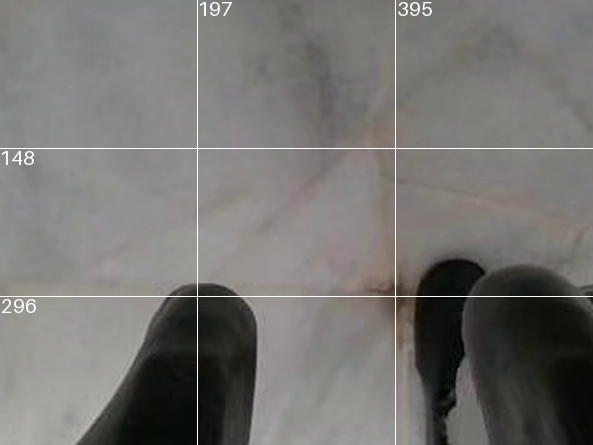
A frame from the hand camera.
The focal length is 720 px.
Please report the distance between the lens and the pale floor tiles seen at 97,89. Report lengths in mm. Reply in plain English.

From the lens, the pale floor tiles seen at 97,89 are about 654 mm away.

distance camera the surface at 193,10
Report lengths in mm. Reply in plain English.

The z-distance from the camera to the surface at 193,10 is 644 mm.

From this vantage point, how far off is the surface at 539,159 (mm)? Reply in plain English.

The distance from the camera to the surface at 539,159 is 617 mm.

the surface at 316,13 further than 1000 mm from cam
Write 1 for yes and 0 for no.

0

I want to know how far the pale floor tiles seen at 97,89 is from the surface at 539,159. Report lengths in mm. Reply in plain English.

The pale floor tiles seen at 97,89 and the surface at 539,159 are 392 mm apart.

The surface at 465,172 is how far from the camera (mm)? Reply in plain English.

As far as I can tell, the surface at 465,172 is 623 mm from the camera.

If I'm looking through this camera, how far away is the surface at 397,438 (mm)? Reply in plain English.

The surface at 397,438 has a depth from the camera of 629 mm.

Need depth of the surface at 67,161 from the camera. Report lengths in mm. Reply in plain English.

The surface at 67,161 has a depth from the camera of 657 mm.

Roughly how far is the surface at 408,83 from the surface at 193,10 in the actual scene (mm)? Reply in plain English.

Straight-line distance, the surface at 408,83 to the surface at 193,10: 199 mm.

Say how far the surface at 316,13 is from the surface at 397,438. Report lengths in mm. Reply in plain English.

The surface at 316,13 and the surface at 397,438 are 381 mm apart.

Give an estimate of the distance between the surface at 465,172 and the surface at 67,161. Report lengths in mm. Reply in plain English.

As the crow flies, the surface at 465,172 to the surface at 67,161 is 354 mm.

